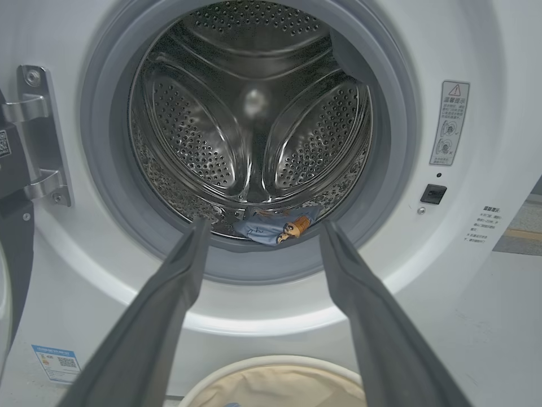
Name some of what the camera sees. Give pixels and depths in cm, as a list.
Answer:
- garment [278,226]: 41.7 cm

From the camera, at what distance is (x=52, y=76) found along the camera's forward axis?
25.5cm

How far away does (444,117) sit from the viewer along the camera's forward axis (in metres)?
0.278

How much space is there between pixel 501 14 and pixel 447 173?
0.497 feet

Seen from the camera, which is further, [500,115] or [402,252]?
[402,252]

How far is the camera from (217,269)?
38.0 centimetres

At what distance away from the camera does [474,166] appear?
0.293m

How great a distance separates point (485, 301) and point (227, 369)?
1003mm

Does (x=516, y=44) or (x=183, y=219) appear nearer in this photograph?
(x=516, y=44)

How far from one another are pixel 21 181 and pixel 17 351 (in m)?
0.378

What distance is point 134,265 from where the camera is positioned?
36.4 centimetres

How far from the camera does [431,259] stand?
1.119 feet

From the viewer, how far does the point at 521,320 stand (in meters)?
0.872

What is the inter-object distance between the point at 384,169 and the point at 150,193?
0.311 m

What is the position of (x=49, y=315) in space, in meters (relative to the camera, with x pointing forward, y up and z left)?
(0.387, -0.164, 0.322)

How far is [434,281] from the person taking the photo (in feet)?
1.169

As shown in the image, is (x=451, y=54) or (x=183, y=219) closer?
(x=451, y=54)

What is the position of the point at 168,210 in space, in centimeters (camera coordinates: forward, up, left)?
(40.0, -1.0, 14.7)
